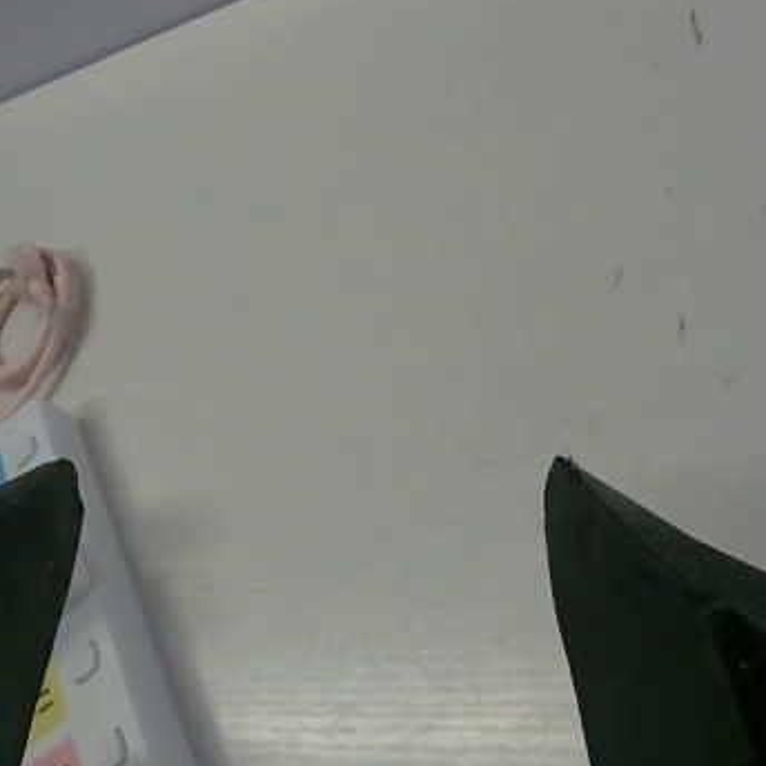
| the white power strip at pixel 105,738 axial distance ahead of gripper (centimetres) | 3 |
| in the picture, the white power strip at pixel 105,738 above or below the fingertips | below |
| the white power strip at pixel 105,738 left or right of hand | left |
